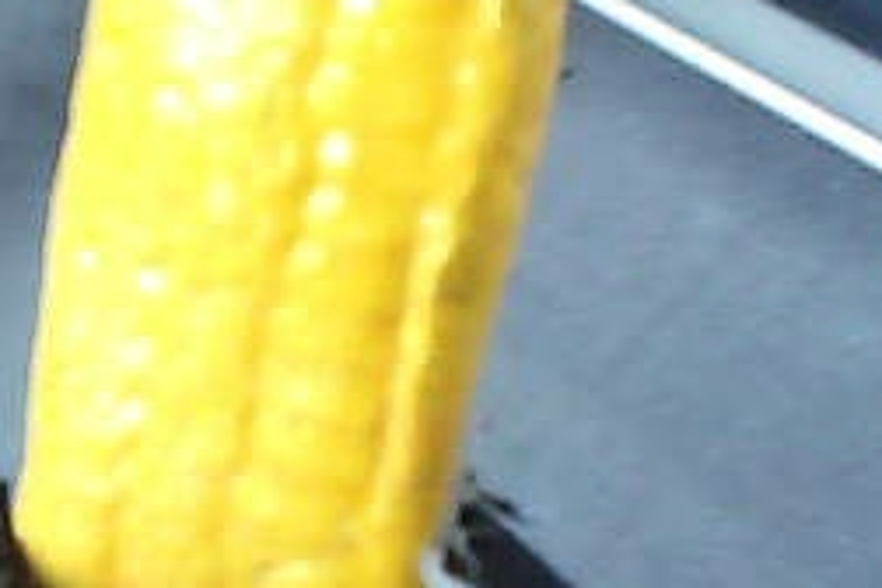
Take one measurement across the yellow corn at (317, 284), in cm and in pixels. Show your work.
Actual size ≈ 3.1 cm
Endpoints: (47, 243), (493, 311)
Apparent size = √((493 − 47)² + (311 − 243)²) = 451 px
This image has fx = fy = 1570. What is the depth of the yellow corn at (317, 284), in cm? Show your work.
Depth = focal length × actual size / apparent size = 1570 × 3.1 / 451 = 10.8 cm
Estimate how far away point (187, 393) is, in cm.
10.4
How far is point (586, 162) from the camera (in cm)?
46.4
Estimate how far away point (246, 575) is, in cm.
10.4
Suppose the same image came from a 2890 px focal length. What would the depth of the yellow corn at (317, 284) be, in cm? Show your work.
Depth = focal length × actual size / apparent size = 2890 × 3.1 / 451 = 19.9 cm
